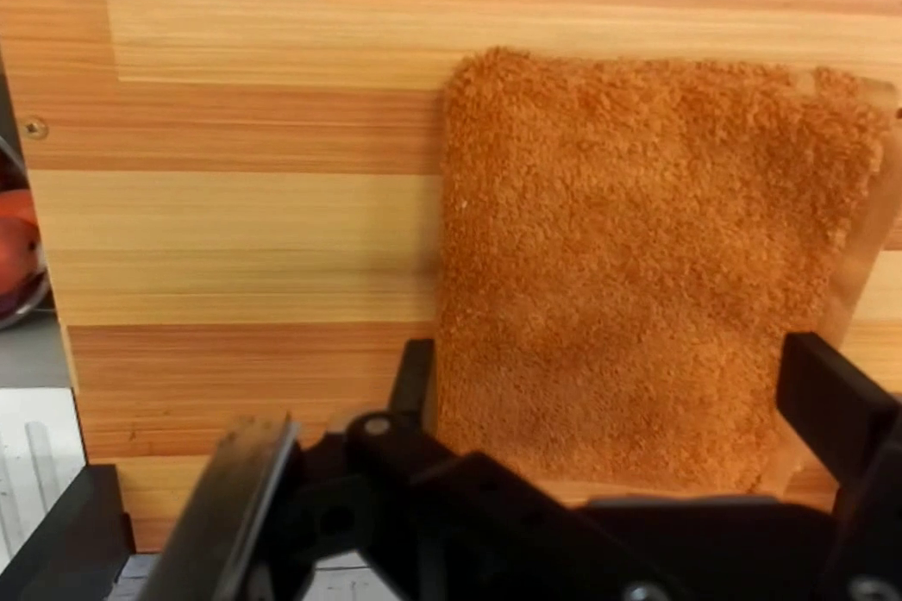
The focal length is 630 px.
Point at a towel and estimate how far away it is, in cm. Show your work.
Location: (654, 238)
Edges: (437, 268), (860, 294)
Apparent span = sqrt((860 - 437)**2 + (294 - 268)**2) = 424 px
True span ~ 15.6 cm
Depth = focal length * true span / apparent span = 630 * 15.6 / 424 = 23.2 cm
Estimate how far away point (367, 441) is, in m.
0.110
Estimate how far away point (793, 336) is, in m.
0.158
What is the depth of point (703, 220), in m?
0.230
